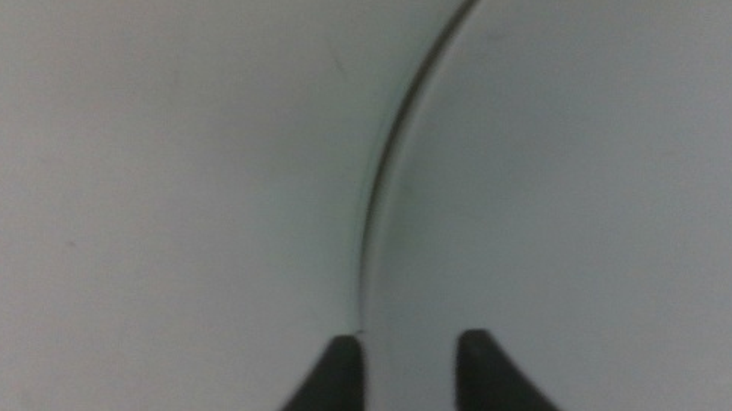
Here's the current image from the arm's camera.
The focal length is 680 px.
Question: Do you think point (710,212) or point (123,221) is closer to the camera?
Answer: point (123,221)

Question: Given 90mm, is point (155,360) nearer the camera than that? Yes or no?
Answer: no

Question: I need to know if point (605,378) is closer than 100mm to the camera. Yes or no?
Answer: no

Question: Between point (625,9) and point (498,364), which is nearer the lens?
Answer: point (498,364)

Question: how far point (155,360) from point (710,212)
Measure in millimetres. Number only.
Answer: 151

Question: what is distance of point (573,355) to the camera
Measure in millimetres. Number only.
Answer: 181

